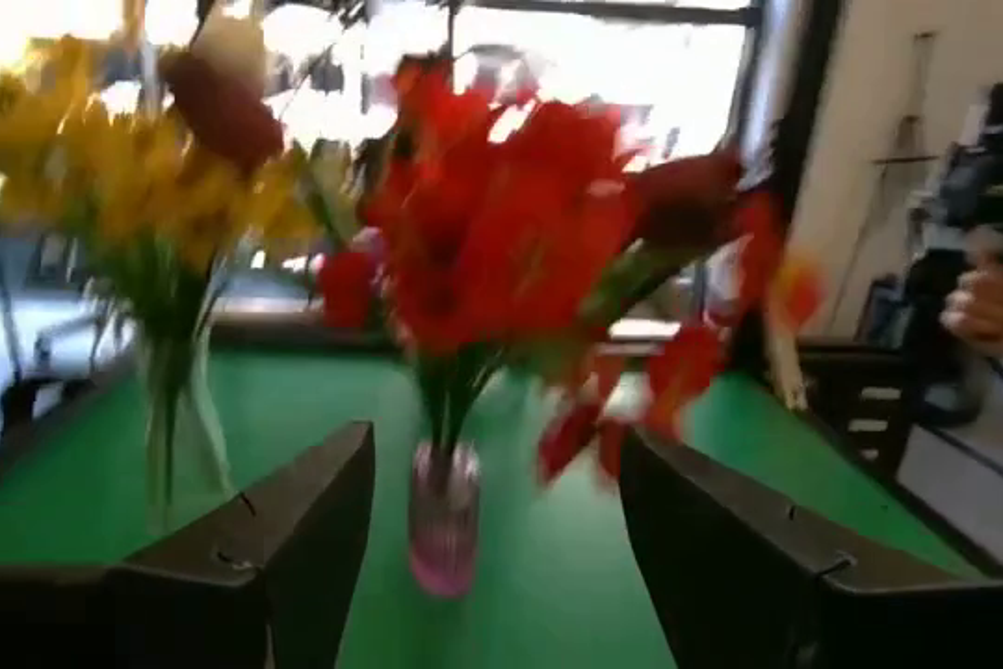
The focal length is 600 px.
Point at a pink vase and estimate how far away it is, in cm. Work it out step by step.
Pixel: (444, 491)
Edges: (410, 518), (479, 522)
Span in pixels = sqrt((479 - 410)^2 + (522 - 518)^2) = 69 px
Physical span ≈ 4.4 cm
Distance = focal length * physical span / span in pixels = 600 * 4.4 / 69 = 38.3 cm
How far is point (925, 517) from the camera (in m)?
0.481
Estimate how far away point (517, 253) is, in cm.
21.4
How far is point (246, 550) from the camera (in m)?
0.060
